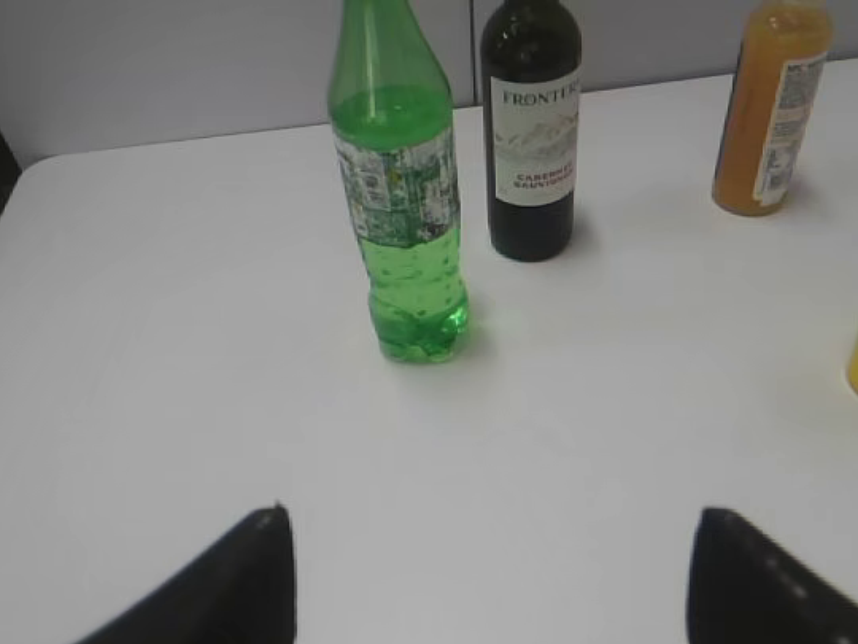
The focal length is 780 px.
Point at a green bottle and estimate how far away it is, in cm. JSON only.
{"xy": [391, 99], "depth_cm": 36.7}
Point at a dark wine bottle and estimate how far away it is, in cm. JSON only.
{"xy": [531, 46], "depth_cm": 43.9}
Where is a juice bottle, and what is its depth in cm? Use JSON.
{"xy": [790, 32], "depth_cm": 49.8}
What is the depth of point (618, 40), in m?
0.712
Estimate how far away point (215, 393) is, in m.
0.487
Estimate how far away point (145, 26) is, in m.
0.639
